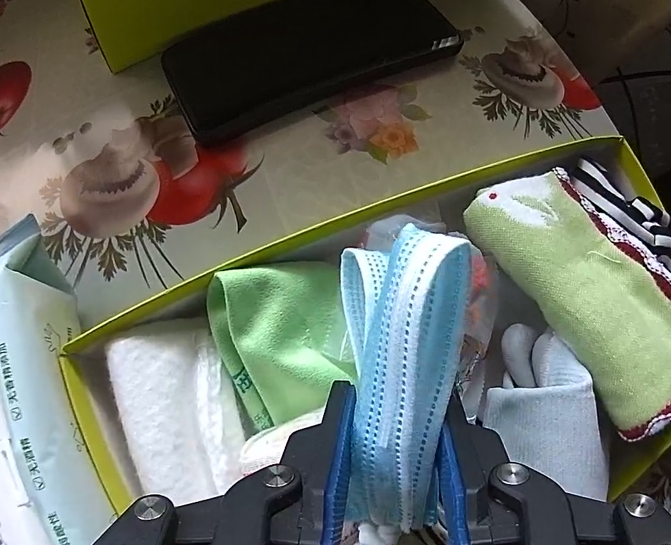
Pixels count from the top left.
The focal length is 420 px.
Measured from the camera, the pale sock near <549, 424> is 12.0 cm away.
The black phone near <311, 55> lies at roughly 20.3 cm from the camera.
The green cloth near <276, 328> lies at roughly 14.6 cm from the camera.
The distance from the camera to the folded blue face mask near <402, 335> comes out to 9.1 cm.
